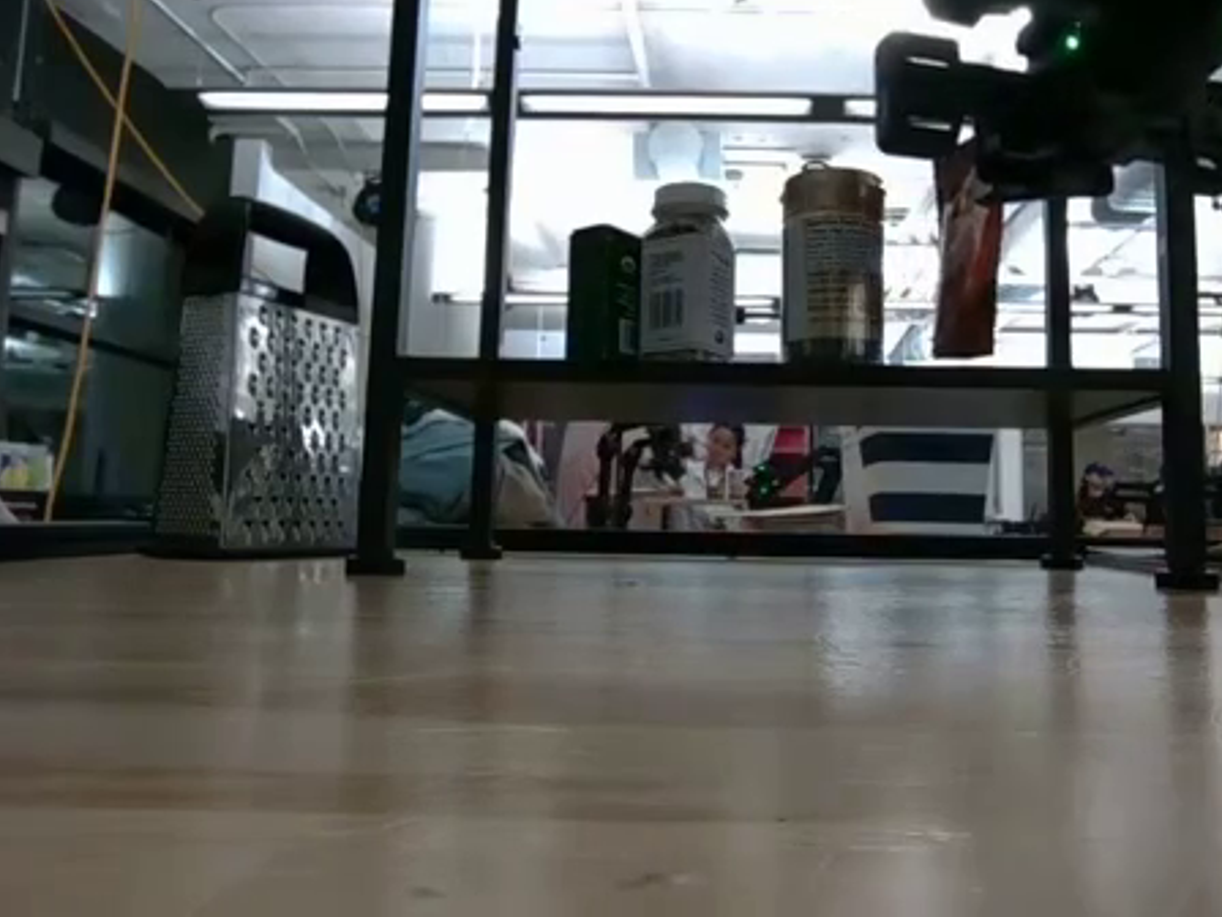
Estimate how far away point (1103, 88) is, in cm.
34.7
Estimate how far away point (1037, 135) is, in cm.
39.1
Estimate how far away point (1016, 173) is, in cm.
42.2
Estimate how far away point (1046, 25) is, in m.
0.383
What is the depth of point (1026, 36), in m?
0.392
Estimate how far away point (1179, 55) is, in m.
0.325
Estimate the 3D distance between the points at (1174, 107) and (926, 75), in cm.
10.0
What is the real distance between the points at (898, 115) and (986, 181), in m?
0.064
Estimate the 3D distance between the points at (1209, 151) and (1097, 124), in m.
0.077
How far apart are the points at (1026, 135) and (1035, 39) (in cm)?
4.0
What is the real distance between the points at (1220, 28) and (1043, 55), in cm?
8.3
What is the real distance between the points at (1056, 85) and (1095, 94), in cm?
2.6
